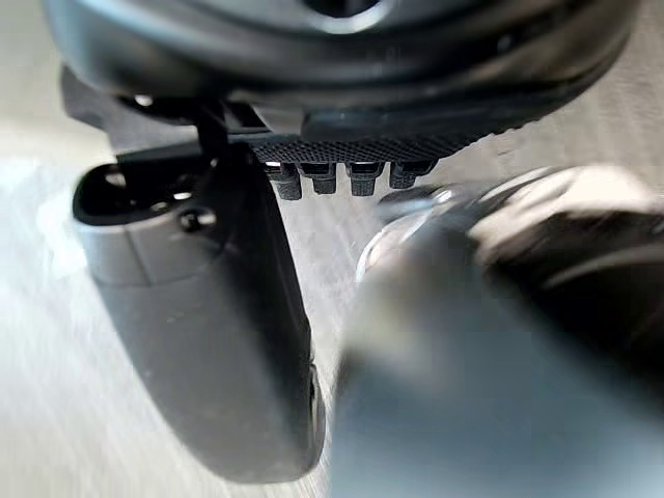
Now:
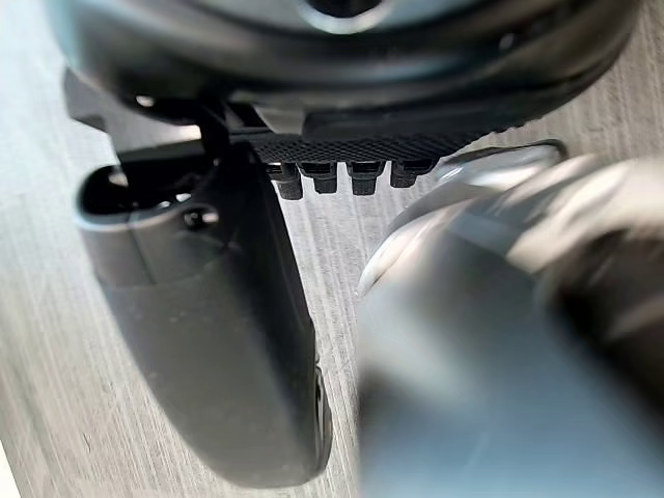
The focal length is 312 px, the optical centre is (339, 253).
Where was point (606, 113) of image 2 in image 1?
[514, 136]
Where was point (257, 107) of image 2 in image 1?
on the gripper
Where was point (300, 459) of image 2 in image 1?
on the gripper
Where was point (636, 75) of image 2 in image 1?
hidden
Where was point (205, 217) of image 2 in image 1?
on the gripper
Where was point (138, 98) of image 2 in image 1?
on the gripper
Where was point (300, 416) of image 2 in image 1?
on the gripper
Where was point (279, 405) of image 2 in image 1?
on the gripper
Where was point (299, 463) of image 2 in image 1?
on the gripper
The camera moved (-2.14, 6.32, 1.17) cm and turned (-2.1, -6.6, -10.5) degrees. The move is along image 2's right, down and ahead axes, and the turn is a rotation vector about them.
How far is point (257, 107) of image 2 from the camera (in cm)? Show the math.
In image 1: it moves with the camera, so can't triangulate
Depth ~ 5.2 cm
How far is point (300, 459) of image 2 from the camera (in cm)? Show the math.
In image 1: it moves with the camera, so can't triangulate
Depth ~ 7.3 cm
